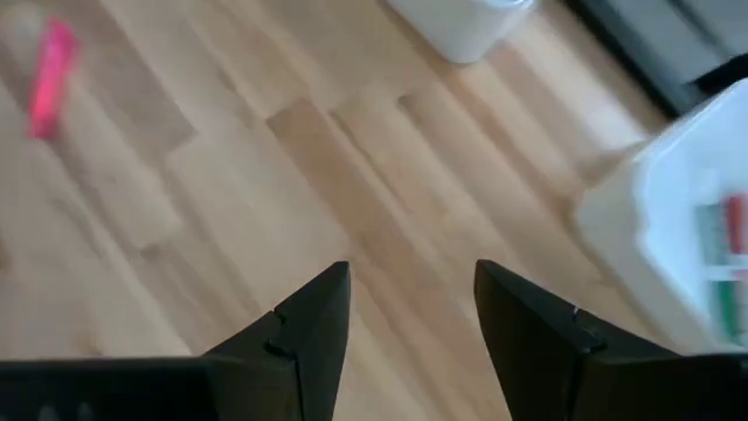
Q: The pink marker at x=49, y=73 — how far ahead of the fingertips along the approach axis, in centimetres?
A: ~18.5cm
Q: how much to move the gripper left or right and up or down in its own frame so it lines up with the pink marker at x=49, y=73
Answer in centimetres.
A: Left by 24.6cm and up by 5.3cm
